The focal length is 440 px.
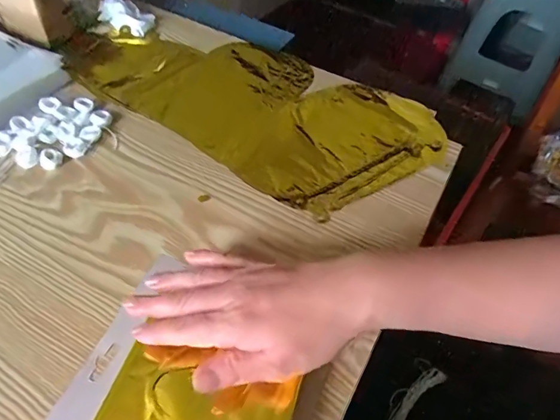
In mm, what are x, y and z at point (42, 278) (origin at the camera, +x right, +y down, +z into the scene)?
(-194, 56, 358)

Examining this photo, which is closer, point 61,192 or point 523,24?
point 61,192

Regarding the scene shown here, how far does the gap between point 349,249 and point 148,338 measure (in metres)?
0.186

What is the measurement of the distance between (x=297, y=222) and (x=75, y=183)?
21.7 centimetres

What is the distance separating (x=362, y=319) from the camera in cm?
27.5

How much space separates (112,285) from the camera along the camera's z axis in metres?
0.360

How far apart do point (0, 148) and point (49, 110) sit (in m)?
0.065

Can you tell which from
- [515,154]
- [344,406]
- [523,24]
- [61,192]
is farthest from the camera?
[523,24]

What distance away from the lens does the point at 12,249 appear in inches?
14.66

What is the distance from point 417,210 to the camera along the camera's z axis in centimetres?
42.3

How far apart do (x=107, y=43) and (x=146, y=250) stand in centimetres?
33.9

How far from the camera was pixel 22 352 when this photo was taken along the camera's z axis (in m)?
0.322

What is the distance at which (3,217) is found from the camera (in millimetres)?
395

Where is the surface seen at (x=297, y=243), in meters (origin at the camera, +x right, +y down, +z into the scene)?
(0.016, 0.030, 0.391)

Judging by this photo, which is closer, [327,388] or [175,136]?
[327,388]

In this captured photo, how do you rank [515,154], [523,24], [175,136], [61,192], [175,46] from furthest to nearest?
1. [523,24]
2. [515,154]
3. [175,46]
4. [175,136]
5. [61,192]

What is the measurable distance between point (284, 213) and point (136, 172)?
155mm

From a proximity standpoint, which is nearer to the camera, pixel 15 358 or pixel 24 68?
pixel 15 358

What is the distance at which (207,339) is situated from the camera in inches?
11.07

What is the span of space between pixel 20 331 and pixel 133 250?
0.333 ft

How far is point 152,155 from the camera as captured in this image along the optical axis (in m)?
0.452

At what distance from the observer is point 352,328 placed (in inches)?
10.80

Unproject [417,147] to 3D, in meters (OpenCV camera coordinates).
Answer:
(0.150, -0.068, 0.478)
